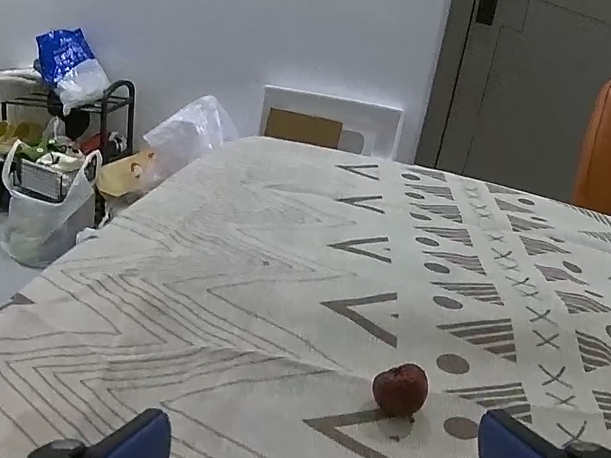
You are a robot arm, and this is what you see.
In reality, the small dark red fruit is 2.5 centimeters wide.
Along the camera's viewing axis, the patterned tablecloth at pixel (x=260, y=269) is 32.4 centimeters out.
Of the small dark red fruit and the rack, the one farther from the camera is the rack.
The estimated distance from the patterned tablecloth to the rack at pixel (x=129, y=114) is 168.3 centimeters.
